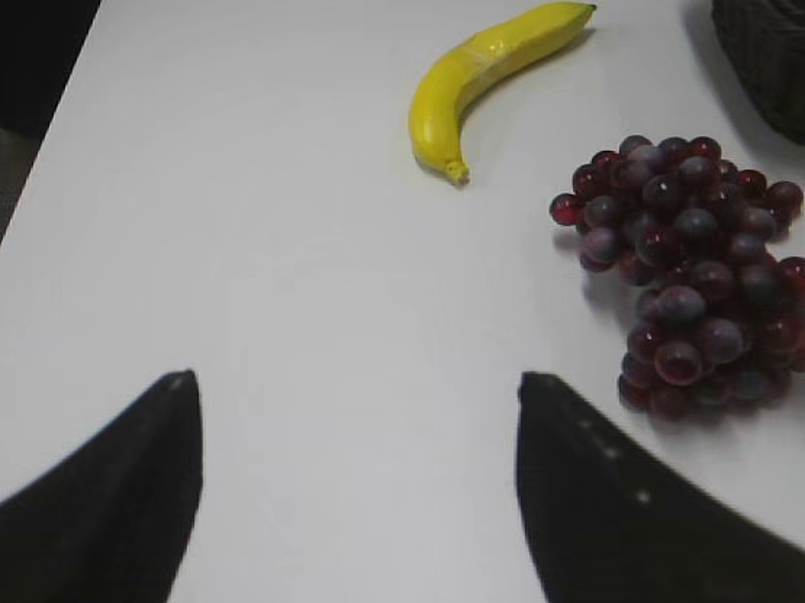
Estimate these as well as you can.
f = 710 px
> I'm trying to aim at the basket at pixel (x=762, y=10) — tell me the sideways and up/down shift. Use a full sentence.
Relative to where the gripper currently aims, the basket at pixel (x=762, y=10) lies 21.0 centimeters to the right and 5.1 centimeters up.
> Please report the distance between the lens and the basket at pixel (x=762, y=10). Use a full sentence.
The basket at pixel (x=762, y=10) has a depth from the camera of 36.8 centimeters.
